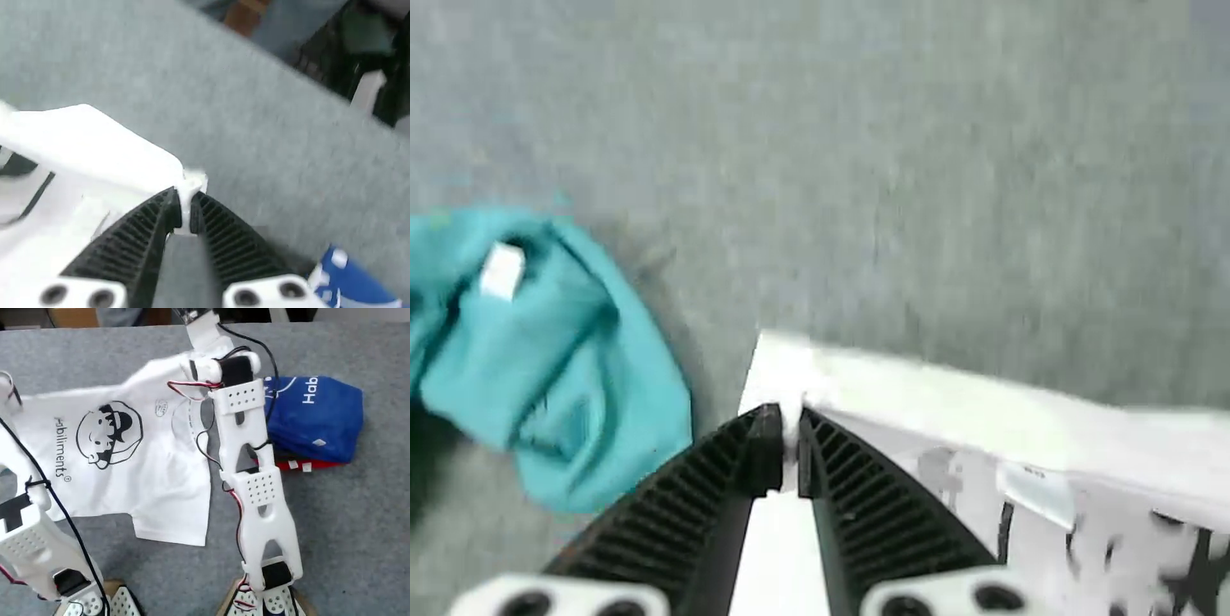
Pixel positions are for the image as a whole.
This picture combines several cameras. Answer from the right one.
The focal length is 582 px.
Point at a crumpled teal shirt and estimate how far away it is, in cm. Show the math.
Location: (531, 346)
Edges: (438, 415), (622, 275)
Apparent span = √((622 - 438)² + (415 - 275)²) = 231 px
Actual span ≈ 8.0 cm
Depth = focal length × actual span / apparent span = 582 × 8.0 / 231 = 20.2 cm
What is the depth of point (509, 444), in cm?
20.3
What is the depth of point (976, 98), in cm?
24.1
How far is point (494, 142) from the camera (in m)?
0.25
